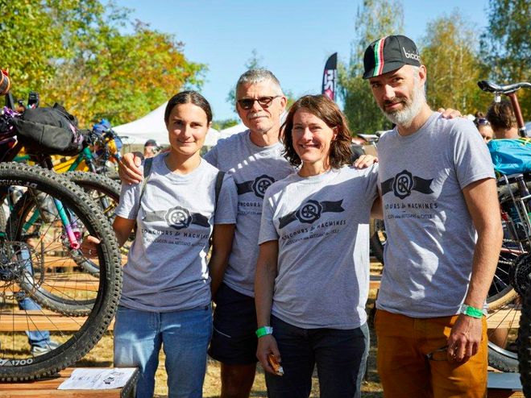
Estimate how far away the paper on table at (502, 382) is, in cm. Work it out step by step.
Edge pixels: (487, 380), (521, 382)
True size: about 17.1 cm
Size in pixels = sqrt((521 - 487)^2 + (382 - 380)^2) = 34 px
Focal length: about 610 px
Depth = focal length * true size / size in pixels = 610 * 17.1 / 34 = 306.8 cm
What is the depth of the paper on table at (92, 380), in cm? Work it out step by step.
Edge pixels: (58, 389), (136, 369)
True size: about 34.4 cm
Size in pixels = sqrt((136 - 58)^2 + (389 - 369)^2) = 81 px
Depth = focal length * true size / size in pixels = 610 * 34.4 / 81 = 259.1 cm
